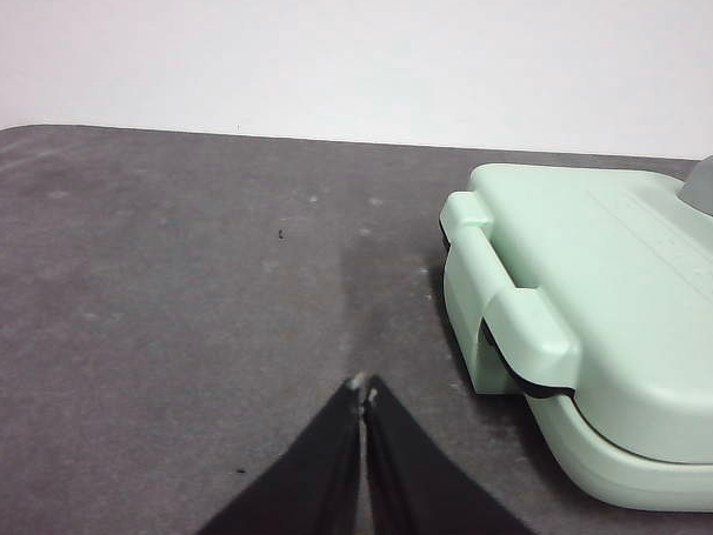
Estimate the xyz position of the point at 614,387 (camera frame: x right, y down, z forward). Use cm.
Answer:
(10.0, 4.7, 20.8)

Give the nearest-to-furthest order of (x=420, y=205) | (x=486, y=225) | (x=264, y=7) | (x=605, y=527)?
(x=605, y=527)
(x=486, y=225)
(x=420, y=205)
(x=264, y=7)

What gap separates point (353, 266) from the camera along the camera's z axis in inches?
16.94

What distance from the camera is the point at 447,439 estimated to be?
282 millimetres

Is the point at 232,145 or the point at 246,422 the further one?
the point at 232,145

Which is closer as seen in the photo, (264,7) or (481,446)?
(481,446)

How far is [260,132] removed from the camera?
0.692 metres

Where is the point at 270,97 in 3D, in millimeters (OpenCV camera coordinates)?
(-108, -214, 672)

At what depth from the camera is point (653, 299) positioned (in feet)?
0.809

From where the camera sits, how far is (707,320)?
0.766 ft

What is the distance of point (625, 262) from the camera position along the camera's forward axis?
0.902ft

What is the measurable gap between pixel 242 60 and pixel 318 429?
63.3 centimetres

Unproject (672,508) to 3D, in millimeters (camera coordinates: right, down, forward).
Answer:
(135, 104, 228)

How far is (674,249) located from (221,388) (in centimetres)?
26.1

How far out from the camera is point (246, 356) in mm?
326

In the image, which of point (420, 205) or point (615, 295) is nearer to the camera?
point (615, 295)

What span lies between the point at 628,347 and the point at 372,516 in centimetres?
13.3

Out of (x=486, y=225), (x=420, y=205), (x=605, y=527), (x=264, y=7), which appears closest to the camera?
(x=605, y=527)

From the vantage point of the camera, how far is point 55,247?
0.417 meters

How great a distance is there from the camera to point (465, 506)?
71 millimetres

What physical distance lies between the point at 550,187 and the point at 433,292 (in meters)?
0.112

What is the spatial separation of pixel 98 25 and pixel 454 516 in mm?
697

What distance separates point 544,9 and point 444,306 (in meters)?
0.456
